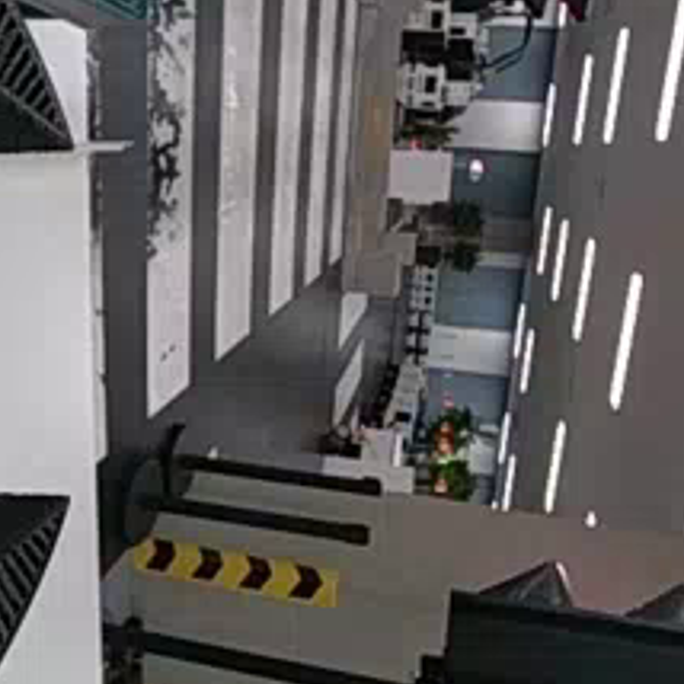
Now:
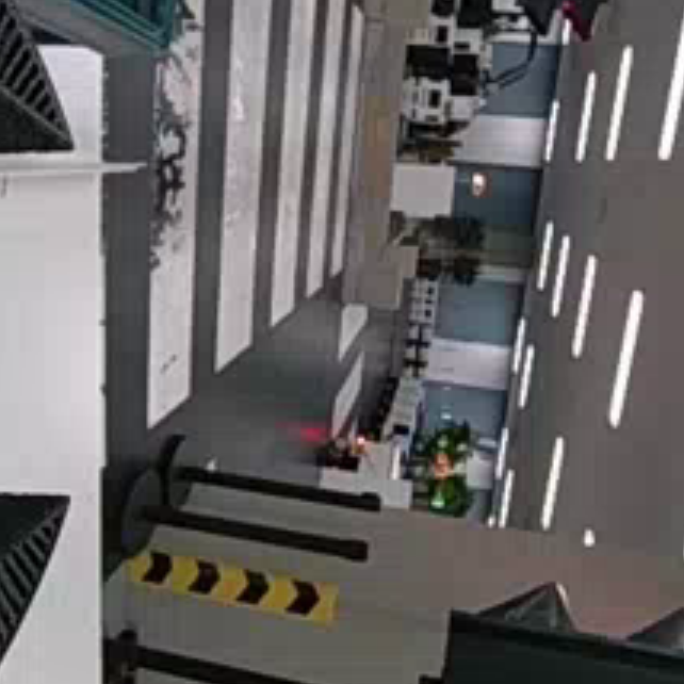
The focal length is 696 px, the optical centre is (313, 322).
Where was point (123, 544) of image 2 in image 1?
[125, 534]
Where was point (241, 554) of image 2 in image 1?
[244, 541]
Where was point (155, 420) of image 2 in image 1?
[155, 409]
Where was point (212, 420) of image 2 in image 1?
[212, 408]
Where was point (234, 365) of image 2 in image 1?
[234, 354]
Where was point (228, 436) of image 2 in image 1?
[229, 424]
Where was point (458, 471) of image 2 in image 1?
[460, 457]
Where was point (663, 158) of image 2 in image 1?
[660, 139]
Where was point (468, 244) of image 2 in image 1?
[467, 230]
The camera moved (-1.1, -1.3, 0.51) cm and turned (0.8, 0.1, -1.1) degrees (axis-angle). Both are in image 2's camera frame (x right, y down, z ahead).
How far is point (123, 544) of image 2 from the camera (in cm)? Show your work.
In image 1: (125, 534)
Lens distortion: small
With the camera's turn undone = (125, 534) rotated by (-0.8, -0.1, 1.1) degrees = (119, 541)
Shift in x = 119 − 123 = -4 px, too small to triangulate
Estimated depth ≈ 249.8 cm
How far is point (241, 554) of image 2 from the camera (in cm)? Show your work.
In image 1: (244, 541)
Lens distortion: small
With the camera's turn undone = (244, 541) rotated by (-0.8, -0.1, 1.1) degrees = (238, 550)
Shift in y = 550 − 554 = -4 px, too small to triangulate
Estimated depth ≈ 269.4 cm
